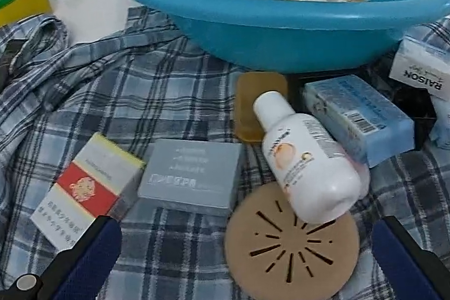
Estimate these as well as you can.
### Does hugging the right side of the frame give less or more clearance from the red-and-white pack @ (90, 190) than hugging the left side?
More.

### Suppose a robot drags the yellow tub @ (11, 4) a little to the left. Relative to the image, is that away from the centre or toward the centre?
Away from the centre.

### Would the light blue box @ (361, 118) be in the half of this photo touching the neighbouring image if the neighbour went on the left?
No.

